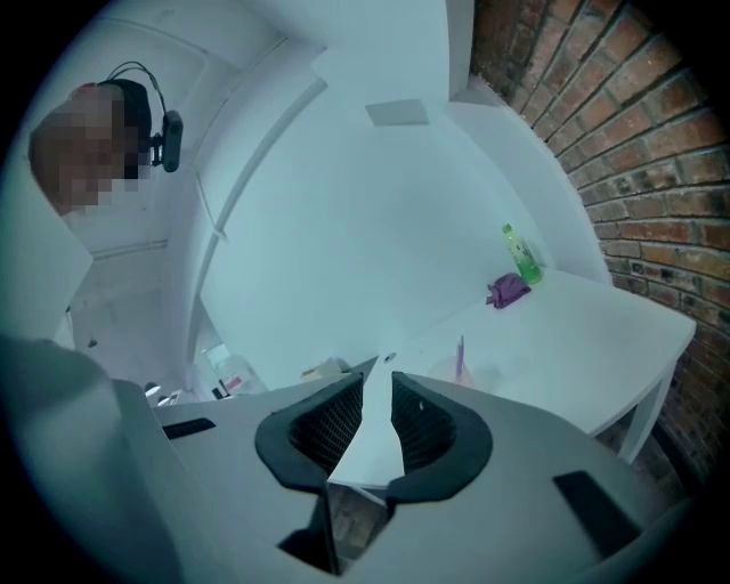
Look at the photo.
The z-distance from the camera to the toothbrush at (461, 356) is 0.216 m.
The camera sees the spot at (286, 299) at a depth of 0.902 m.
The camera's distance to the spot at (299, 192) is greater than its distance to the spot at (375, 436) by 0.411 m.
